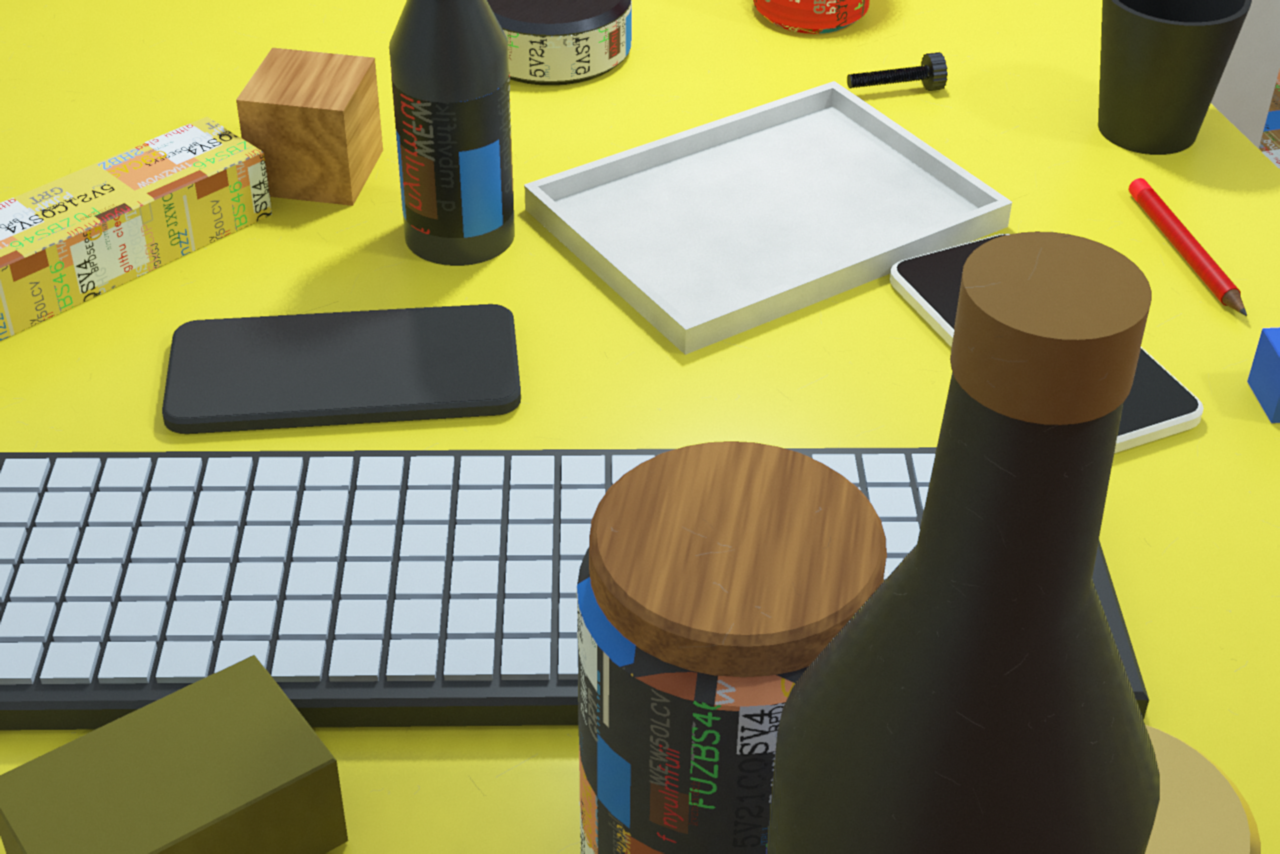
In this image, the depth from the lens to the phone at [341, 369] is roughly 74.9 centimeters.
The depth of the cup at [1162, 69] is 86.5 centimeters.
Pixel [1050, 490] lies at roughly 30.3 centimeters from the camera.
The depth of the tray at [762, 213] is 85.1 centimeters.
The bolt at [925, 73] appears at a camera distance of 93.9 centimeters.
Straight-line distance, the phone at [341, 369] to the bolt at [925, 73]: 36.4 centimeters.
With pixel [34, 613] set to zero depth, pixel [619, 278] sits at 17.1 centimeters.
